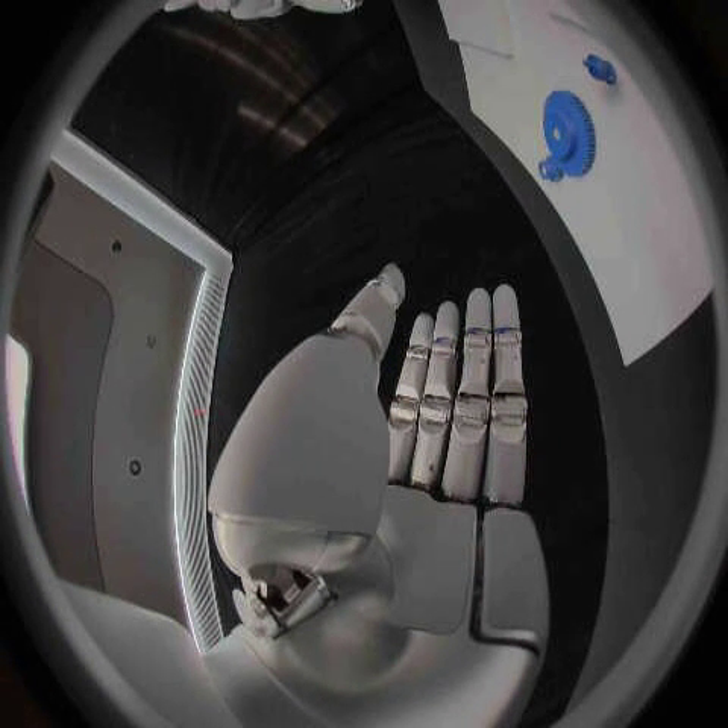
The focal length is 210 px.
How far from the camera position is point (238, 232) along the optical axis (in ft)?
4.98

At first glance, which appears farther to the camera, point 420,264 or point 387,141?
point 387,141

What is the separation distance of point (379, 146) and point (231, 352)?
1396 millimetres

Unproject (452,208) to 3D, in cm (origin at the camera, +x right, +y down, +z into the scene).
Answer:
(33.0, -47.9, 66.7)

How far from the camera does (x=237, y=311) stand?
1.27 m

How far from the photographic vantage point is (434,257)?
0.66 m

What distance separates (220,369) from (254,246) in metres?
0.81

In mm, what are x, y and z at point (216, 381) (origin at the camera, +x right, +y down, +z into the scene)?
(-1071, 99, 1235)

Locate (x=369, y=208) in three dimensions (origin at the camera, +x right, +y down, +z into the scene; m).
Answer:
(0.012, -0.592, 0.875)

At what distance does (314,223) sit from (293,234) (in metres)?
0.18

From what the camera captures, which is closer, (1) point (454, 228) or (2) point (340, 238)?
(1) point (454, 228)

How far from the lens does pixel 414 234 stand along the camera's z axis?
72.4 centimetres

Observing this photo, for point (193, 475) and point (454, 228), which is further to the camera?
point (193, 475)

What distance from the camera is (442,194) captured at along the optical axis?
70.2 centimetres

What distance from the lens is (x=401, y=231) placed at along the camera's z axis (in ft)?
2.49

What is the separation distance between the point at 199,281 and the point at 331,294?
130.0cm

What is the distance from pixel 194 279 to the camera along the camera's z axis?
124.9 centimetres

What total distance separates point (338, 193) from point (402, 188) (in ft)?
1.36

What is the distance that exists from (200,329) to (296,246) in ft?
3.05

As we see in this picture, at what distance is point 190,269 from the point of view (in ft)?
4.00

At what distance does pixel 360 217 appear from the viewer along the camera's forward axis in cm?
88.9
